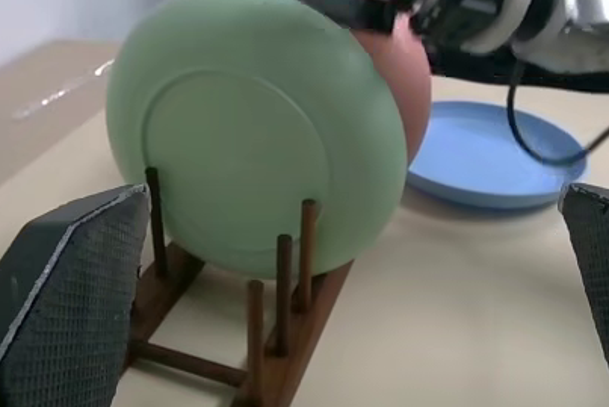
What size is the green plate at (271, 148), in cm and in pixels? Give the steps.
Physical span ~ 17.2 cm
Edges: (161, 8), (355, 255)
Span in pixels = sqrt((355 - 161)**2 + (255 - 8)**2) = 314 px
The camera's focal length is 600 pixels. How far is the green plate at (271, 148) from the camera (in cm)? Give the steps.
Distance from the camera = focal length * physical span / span in pixels = 600 * 17.2 / 314 = 32.9 cm
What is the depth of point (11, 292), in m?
0.065
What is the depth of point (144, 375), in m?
0.325
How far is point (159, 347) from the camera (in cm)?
32.8
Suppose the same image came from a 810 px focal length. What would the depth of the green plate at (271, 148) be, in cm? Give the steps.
Distance from the camera = focal length * physical span / span in pixels = 810 * 17.2 / 314 = 44.4 cm
